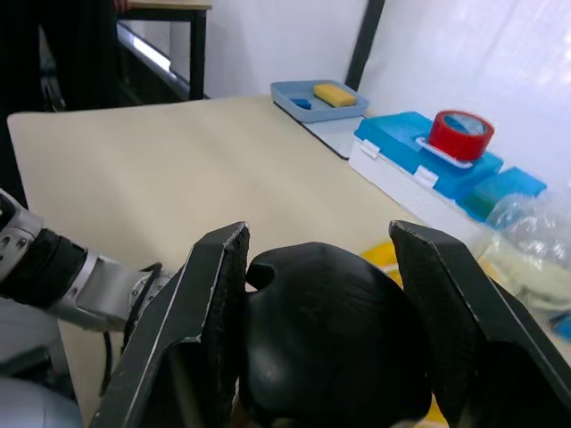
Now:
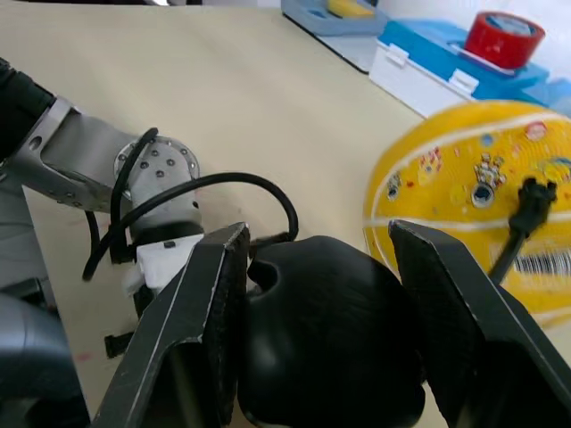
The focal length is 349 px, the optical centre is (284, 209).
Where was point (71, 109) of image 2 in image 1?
[97, 258]
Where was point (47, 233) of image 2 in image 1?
[73, 342]
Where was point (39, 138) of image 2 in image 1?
[75, 289]
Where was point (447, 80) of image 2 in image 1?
[412, 174]
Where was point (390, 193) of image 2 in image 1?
hidden
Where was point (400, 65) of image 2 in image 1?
[373, 158]
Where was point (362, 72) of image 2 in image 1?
[343, 159]
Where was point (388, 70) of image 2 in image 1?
[364, 161]
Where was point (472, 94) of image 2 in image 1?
[434, 187]
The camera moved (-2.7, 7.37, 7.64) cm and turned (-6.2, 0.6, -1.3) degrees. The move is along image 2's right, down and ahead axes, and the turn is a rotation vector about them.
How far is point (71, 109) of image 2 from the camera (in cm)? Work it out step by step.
Same point in image 1: (97, 258)
Lens distortion: small
With the camera's turn undone = (97, 258) rotated by (6.2, -0.6, 1.3) degrees = (93, 216)
Disparity in y = 216 − 109 = 107 px
Pixels from centre = 216 − 209 = 7 px
Depth = (focal length × move down − pixels from centre × move ahead) ÷ disparity = (349 × 7.37 − 7 × 7.64) ÷ 107 = (2572.13 − 53.48) ÷ 107 = 2518.65 ÷ 107 = 23.5 cm
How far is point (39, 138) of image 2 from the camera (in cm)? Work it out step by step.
Same point in image 1: (75, 289)
Lens distortion: small
With the camera's turn undone = (75, 289) rotated by (6.2, -0.6, 1.3) degrees = (72, 246)
Disparity in y = 246 − 138 = 108 px
Pixels from centre = 246 − 209 = 37 px
Depth = (focal length × move down − pixels from centre × move ahead) ÷ disparity = (349 × 7.37 − 37 × 7.64) ÷ 108 = (2572.13 − 282.68) ÷ 108 = 2289.45 ÷ 108 = 21.2 cm
